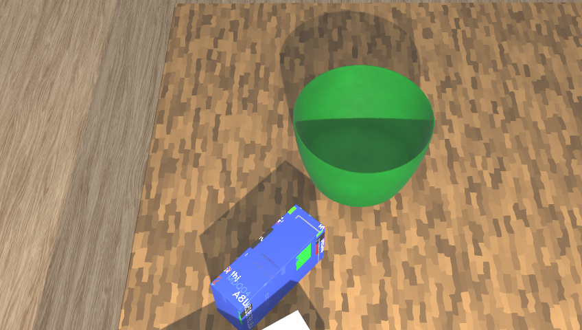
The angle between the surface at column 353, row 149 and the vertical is 90°.
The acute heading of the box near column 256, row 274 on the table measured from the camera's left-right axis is 47°.
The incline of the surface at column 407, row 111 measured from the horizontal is 80°.
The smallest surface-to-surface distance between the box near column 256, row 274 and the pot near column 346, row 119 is 0.061 m.
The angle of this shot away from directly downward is 36°.
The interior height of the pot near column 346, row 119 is 0.110 m.
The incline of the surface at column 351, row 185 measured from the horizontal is 83°.
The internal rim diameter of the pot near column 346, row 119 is 0.197 m.
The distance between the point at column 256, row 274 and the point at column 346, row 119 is 0.343 m.
